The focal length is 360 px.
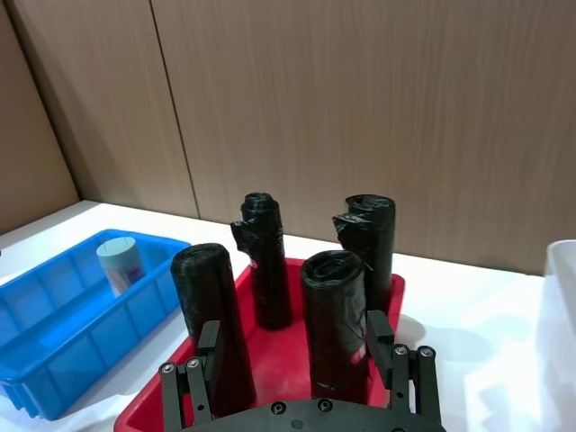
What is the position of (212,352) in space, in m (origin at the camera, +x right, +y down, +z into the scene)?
(-0.030, 0.056, 0.145)

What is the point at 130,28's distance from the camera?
0.59 m

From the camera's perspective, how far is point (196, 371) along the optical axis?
5.31 inches

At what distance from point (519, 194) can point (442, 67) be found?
180 millimetres

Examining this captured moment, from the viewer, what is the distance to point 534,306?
40.8 cm

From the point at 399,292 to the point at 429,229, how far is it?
18.8cm

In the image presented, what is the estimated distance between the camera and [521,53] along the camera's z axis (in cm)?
36.7

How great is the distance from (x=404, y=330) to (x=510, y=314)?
0.12 metres

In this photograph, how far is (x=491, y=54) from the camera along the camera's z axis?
37.9cm

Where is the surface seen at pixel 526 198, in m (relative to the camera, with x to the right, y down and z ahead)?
(0.291, -0.022, 0.427)

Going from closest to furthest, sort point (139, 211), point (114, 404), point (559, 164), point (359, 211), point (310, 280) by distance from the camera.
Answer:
point (310, 280) → point (359, 211) → point (114, 404) → point (559, 164) → point (139, 211)

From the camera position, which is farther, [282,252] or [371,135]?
[371,135]

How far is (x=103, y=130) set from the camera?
0.73 m

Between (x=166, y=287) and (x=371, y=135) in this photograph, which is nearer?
(x=166, y=287)

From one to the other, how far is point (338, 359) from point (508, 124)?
0.33 metres

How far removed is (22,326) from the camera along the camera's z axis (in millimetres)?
441

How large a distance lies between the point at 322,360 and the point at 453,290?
26.8 centimetres

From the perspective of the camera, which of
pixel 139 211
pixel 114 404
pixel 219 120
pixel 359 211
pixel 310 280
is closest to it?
pixel 310 280

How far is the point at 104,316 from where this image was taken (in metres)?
0.36

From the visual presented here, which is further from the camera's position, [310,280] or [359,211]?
[359,211]

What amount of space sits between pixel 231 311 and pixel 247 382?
0.08 meters

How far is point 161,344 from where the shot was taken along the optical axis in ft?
1.35

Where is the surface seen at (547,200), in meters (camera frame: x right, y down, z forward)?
(0.310, -0.019, 0.417)
